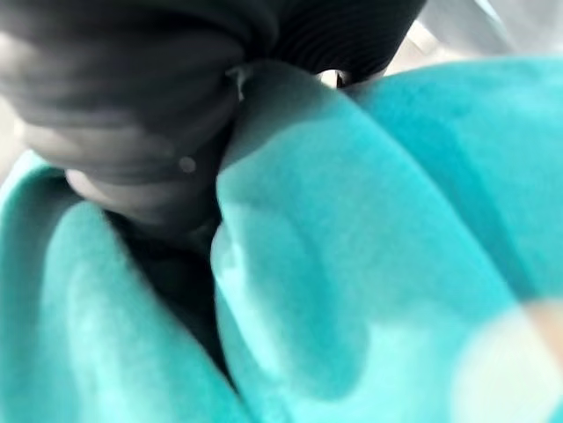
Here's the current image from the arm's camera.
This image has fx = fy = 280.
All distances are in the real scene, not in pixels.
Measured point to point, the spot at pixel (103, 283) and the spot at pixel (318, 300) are 59 mm apart.
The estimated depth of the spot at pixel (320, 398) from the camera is 63 mm.
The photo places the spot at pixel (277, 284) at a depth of 64 mm.
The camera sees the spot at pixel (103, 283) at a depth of 77 mm.
